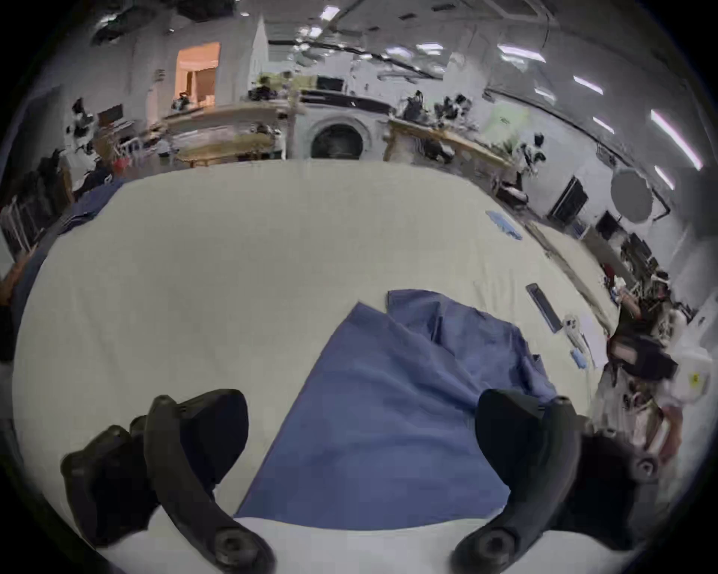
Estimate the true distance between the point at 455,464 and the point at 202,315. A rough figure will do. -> Looks like 17 in.
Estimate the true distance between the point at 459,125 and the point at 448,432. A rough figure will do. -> Looks like 191 in.
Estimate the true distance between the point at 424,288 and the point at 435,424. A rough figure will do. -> Looks like 10 in.
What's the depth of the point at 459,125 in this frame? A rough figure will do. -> The camera is 123 in from the point at 459,125.
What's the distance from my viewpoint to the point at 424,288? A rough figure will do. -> I'd estimate 17 in.
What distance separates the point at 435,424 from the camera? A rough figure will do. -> The point at 435,424 sits about 10 in away.
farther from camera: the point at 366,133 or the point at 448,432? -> The point at 366,133, I'd say.
